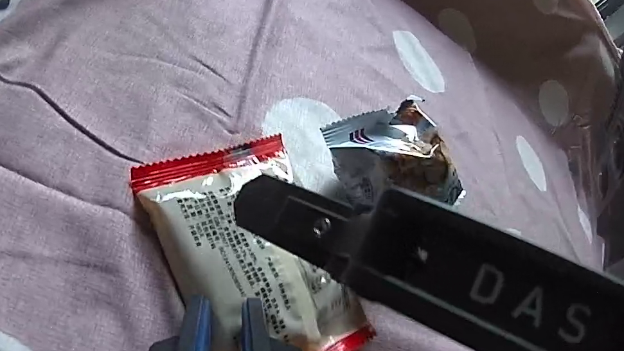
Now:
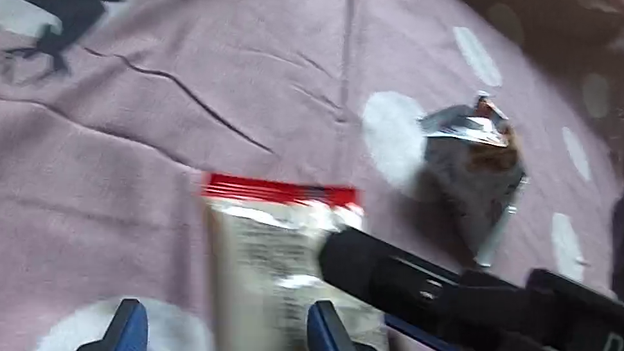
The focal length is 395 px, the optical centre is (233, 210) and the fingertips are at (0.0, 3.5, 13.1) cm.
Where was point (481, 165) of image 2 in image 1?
[402, 180]
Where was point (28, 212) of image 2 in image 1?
out of view
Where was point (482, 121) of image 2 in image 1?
[406, 128]
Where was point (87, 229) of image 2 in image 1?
out of view
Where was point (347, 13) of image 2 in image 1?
[262, 14]
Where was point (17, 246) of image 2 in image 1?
out of view
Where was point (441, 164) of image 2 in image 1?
[353, 180]
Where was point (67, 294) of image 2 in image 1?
out of view
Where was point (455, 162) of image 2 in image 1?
[369, 177]
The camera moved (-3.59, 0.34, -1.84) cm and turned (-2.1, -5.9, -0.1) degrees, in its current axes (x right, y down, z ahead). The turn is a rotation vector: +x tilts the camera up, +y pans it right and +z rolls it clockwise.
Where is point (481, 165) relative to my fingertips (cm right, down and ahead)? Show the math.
In image 1: (402, 180)
Lens distortion: too large to triangulate
Depth: about 17.3 cm
Right of the camera: about 12.7 cm
Down from the camera: about -2.3 cm
Offset = (right, down, depth) - fingertips = (12.7, -2.3, 17.3) - (0.0, 3.5, 13.1) = (12.7, -5.8, 4.2) cm
Would closing now pinch that exact spot? no
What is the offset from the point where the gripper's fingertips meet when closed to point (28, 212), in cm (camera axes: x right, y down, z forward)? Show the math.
In image 1: out of view, so can't triangulate
Depth: about 11.7 cm
Right of the camera: about -6.7 cm
Down from the camera: about 0.1 cm
Offset = (right, down, depth) - fingertips = (-6.7, 0.1, 11.7) - (0.0, 3.5, 13.1) = (-6.7, -3.4, -1.4) cm
Would closing now pinch that exact spot? no
